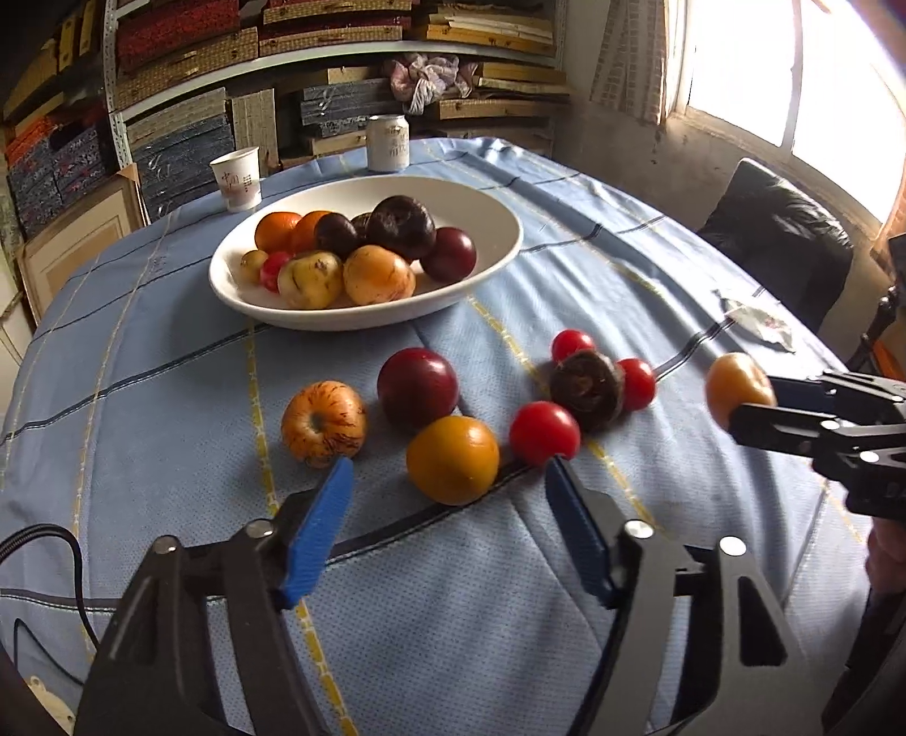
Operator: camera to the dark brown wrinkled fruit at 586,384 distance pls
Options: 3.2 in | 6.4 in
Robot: 6.4 in
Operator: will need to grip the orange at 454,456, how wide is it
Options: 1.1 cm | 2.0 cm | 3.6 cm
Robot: 3.6 cm
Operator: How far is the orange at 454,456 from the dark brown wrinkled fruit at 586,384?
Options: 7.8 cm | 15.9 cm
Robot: 7.8 cm
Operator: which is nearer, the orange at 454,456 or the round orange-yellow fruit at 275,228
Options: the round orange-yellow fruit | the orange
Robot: the orange
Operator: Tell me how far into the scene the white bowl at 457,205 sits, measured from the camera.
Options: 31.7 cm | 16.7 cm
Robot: 31.7 cm
